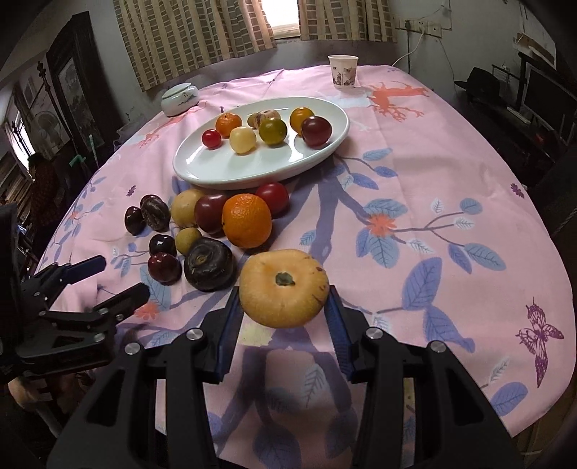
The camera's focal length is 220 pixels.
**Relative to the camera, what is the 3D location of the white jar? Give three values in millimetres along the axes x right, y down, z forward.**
(-327, -435, 538)

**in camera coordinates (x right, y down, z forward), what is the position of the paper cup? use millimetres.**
(131, -387, 383)

